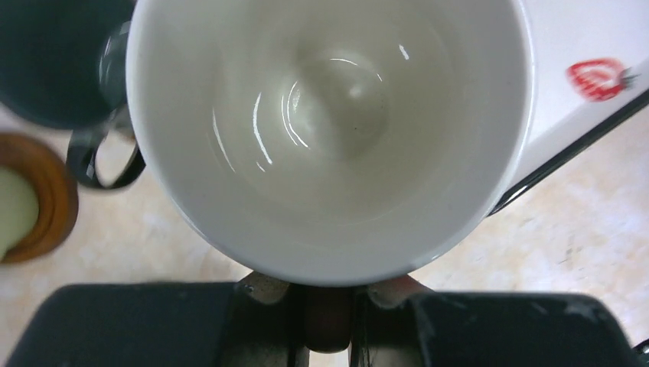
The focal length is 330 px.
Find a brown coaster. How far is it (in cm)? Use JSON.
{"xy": [27, 157], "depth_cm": 25.6}
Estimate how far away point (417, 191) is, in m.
0.082
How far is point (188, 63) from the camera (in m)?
0.074
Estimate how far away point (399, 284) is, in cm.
7.6
